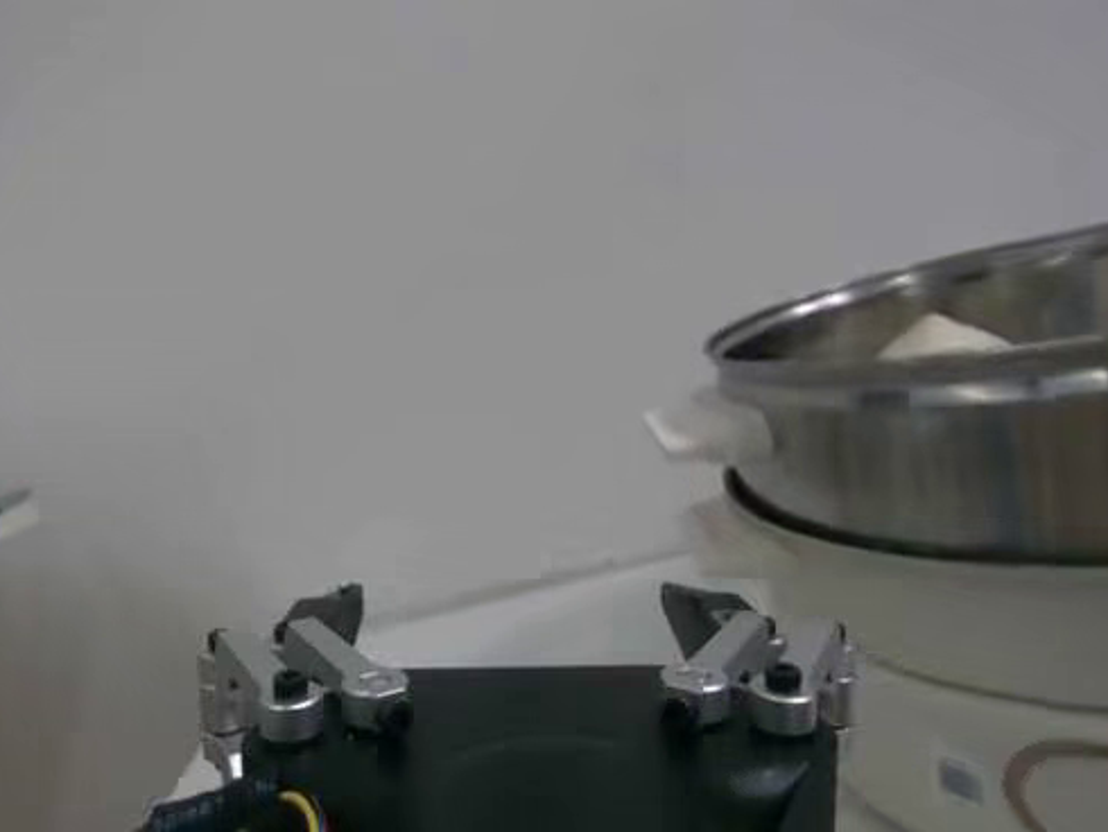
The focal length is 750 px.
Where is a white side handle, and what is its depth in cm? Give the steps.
Position in the image: (706, 428)
Endpoints: (666, 452), (759, 411)
Apparent size = sqrt((759 - 666)^2 + (452 - 411)^2) = 102 px
True size: about 4.3 cm
Depth = focal length * true size / apparent size = 750 * 4.3 / 102 = 31.6 cm
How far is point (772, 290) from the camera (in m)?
0.63
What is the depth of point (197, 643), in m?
0.71
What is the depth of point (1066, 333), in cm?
42.4
